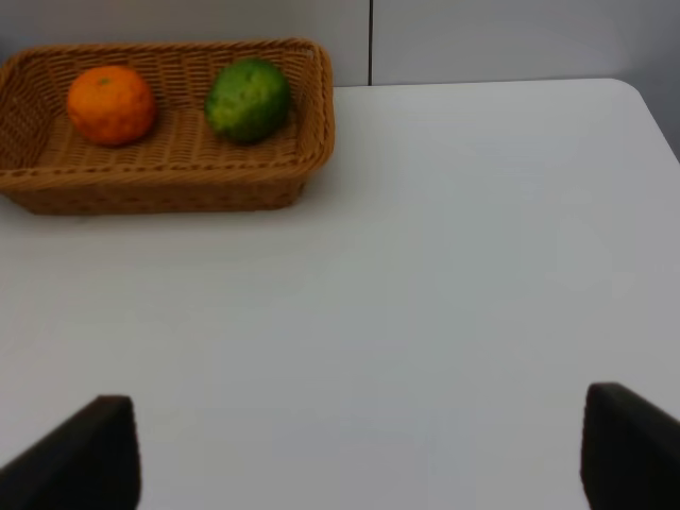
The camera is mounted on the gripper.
Is the 120 mm finger gap too small to fit the lime? Answer yes or no. Answer: no
Toward the tan basket seen at 183,169, how far does the lime seen at 249,98 need to go in each camera direction: left/right, up/down, forward/back? In millimeters, please. Answer: 41 left, 71 down, 68 back
